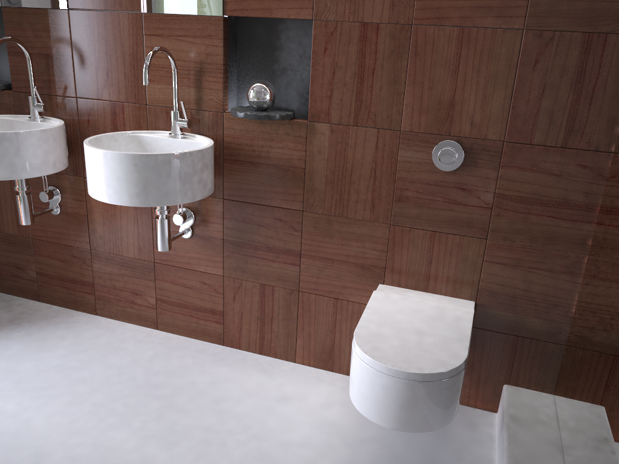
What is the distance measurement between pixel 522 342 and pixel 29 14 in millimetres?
2150

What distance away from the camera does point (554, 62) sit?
1511 millimetres

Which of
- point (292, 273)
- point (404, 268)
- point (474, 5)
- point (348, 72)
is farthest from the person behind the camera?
point (292, 273)

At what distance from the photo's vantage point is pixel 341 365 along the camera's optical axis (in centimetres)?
206

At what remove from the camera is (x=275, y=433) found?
175 cm

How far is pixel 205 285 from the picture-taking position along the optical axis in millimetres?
2153

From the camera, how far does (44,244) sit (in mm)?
2369

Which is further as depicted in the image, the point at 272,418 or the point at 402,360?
the point at 272,418

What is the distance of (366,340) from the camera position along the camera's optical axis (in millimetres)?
1485

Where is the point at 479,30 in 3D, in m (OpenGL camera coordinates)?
(0.49, 0.58, -1.55)

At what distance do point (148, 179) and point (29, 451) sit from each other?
2.94 feet

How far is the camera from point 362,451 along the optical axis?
169 cm

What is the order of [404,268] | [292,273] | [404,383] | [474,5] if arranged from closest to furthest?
1. [404,383]
2. [474,5]
3. [404,268]
4. [292,273]

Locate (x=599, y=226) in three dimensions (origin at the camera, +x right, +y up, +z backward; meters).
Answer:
(0.84, 0.01, -1.54)

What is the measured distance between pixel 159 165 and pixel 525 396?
1.41 metres

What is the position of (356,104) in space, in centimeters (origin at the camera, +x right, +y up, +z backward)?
(15, 41, -174)

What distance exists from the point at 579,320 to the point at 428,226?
1.75 feet

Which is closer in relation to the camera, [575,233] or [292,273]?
[575,233]

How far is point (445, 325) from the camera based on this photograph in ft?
5.20

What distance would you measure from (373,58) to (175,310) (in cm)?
129

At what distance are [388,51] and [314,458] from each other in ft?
4.19

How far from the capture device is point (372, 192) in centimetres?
181

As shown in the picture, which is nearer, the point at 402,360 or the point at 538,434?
the point at 402,360
